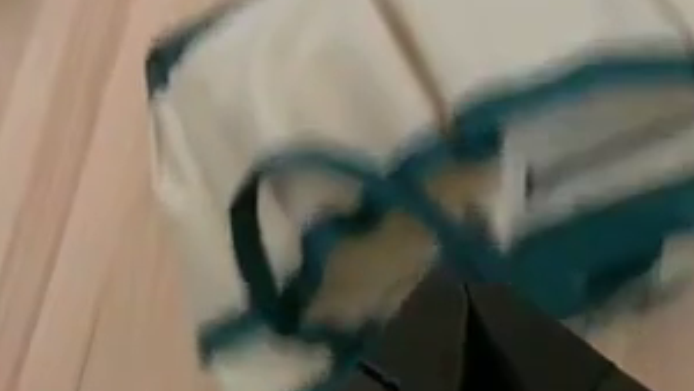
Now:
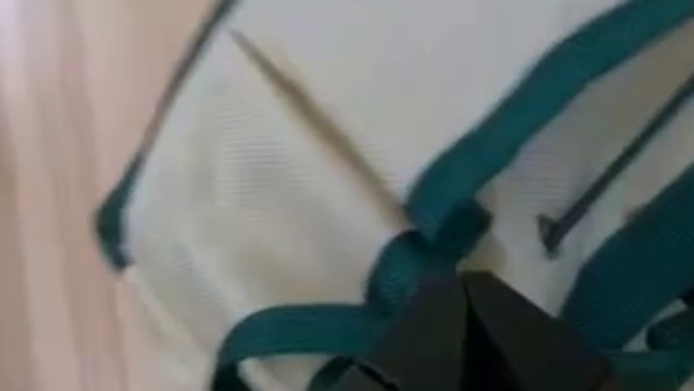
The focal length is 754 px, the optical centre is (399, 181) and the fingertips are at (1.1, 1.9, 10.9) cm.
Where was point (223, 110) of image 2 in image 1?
[322, 1]
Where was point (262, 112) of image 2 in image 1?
[355, 11]
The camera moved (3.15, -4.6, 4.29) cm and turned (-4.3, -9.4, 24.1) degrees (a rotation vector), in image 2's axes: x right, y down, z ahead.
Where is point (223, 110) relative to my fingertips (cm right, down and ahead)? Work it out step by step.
In image 1: (322, 1)
Lens distortion: small
Without the rotation = (322, 1) rotated by (4.3, 9.4, -24.1) degrees = (363, -34)
Disparity in y = -34 − 110 = -144 px
Pixels from centre = -34 − 181 = -215 px
Depth = (focal length × move down − pixels from centre × move ahead) ÷ disparity = (754 × (-4.6) − (-215) × 4.29) ÷ (-144) = (-3468.4 − (-922.35)) ÷ (-144) = -2546.05 ÷ (-144) = 17.7 cm
Right of the camera = (x − centre x) × depth ÷ focal length = (223 − 399) × 17.7 ÷ 754 = -4.1 cm
Down from the camera = (y − centre y) × depth ÷ focal length = (110 − 181) × 17.7 ÷ 754 = -1.7 cm
Offset = (right, down, depth) − fingertips = (-4.1, -1.7, 17.7) − (1.1, 1.9, 10.9) = (-5.2, -3.6, 6.8) cm
Between the fingers? no
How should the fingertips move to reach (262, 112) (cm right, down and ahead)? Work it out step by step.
In image 1: (355, 11)
Lens distortion: small
Without the rotation = (355, 11) rotated by (4.3, 9.4, -24.1) degrees = (397, -40)
Disparity in y = -40 − 112 = -152 px
Pixels from centre = -40 − 181 = -221 px
Depth = (focal length × move down − pixels from centre × move ahead) ÷ disparity = (754 × (-4.6) − (-221) × 4.29) ÷ (-152) = (-3468.4 − (-948.09)) ÷ (-152) = -2520.31 ÷ (-152) = 16.6 cm
Right of the camera = (x − centre x) × depth ÷ focal length = (262 − 399) × 16.6 ÷ 754 = -3.0 cm
Down from the camera = (y − centre y) × depth ÷ focal length = (112 − 181) × 16.6 ÷ 754 = -1.5 cm
Offset = (right, down, depth) − fingertips = (-3.0, -1.5, 16.6) − (1.1, 1.9, 10.9) = (-4.1, -3.4, 5.7) cm
Between the fingers? no
